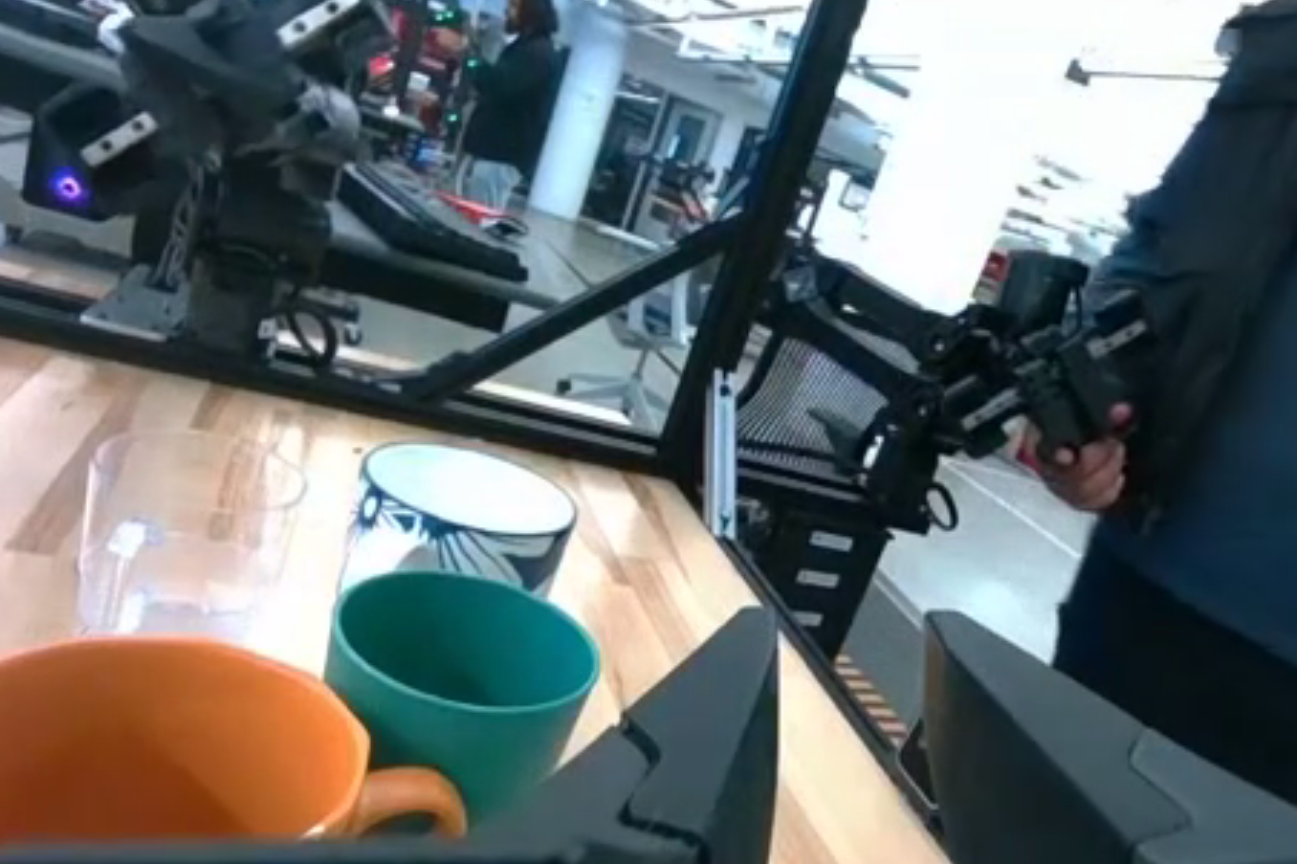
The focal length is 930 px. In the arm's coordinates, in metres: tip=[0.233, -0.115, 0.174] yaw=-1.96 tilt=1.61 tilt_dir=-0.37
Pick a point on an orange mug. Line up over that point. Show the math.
Orange mug: at (107, 739)
Where the gripper would land: below the image
Error right in the image ≈ -0.139 m
Error up in the image ≈ 0.104 m
Image right, in the arm's axes = (cos(yaw), sin(yaw)) = (cos(-1.96), sin(-1.96)) = (-0.379, -0.925)
Image up, in the arm's axes = (-sin(yaw), cos(yaw)) = (0.925, -0.379)
Move = error right * image right + error up * image up = -0.139 * (-0.379, -0.925) + 0.104 * (0.925, -0.379) = (0.149, 0.089) m
Goal = tip + move = (0.233, -0.115) + (0.149, 0.089) = (0.382, -0.026) m
Distance to move = sqrt(0.149^2 + 0.089^2) = 0.174 m
Already lined up (within 0.02 m)? 0.174 >= 0.02, so no
